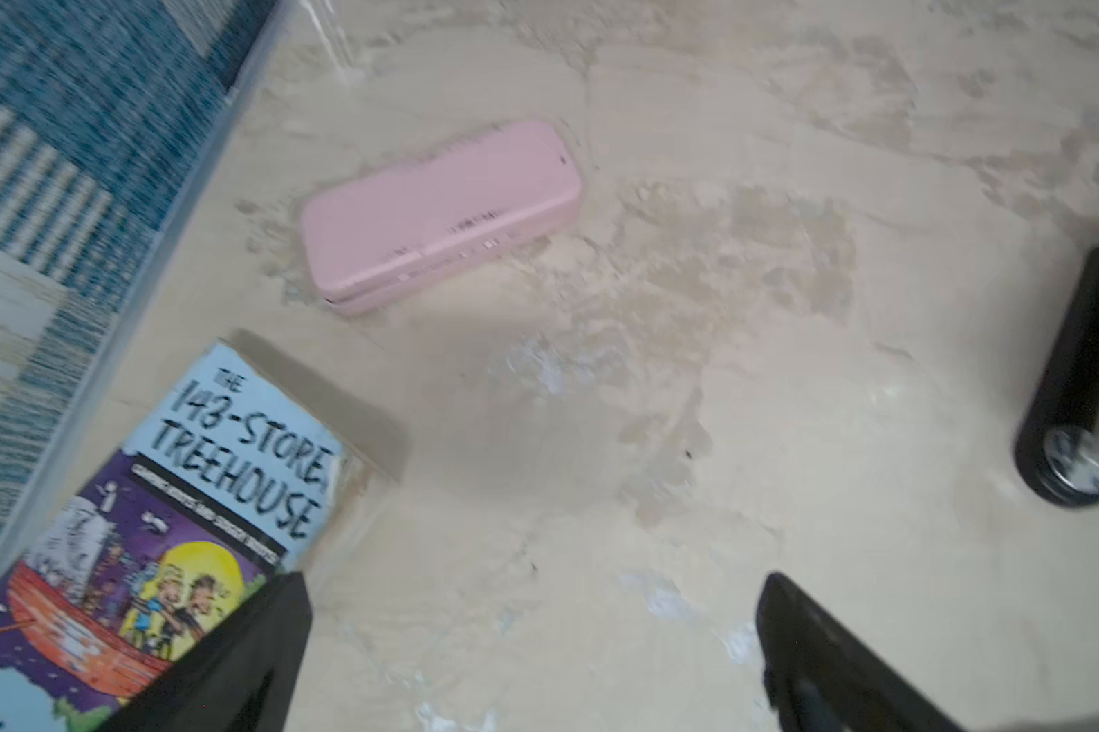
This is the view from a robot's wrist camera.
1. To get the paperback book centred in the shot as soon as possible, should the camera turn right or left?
Left.
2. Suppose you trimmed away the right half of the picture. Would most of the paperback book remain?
Yes.
